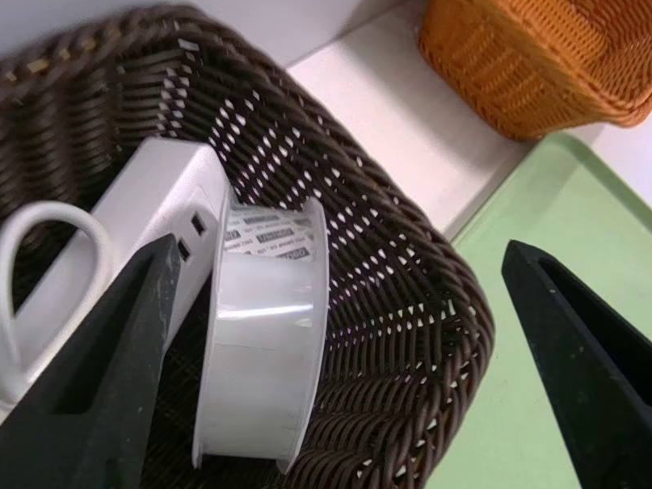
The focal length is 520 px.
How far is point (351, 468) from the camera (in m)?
0.181
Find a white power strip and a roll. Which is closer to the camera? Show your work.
White power strip: at (151, 191), depth ≈ 20.4 cm
Roll: at (260, 358), depth ≈ 16.7 cm
Depths: 16.7 < 20.4
Closer: roll
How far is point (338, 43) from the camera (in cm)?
40.1
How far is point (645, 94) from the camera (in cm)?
36.0
